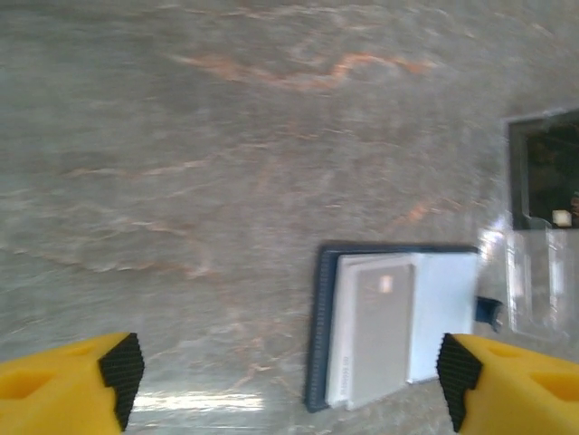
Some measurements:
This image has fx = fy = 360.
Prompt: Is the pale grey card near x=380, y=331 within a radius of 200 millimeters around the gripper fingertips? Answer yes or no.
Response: yes

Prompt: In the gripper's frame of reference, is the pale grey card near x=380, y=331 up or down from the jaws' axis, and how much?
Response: down by 96 millimeters

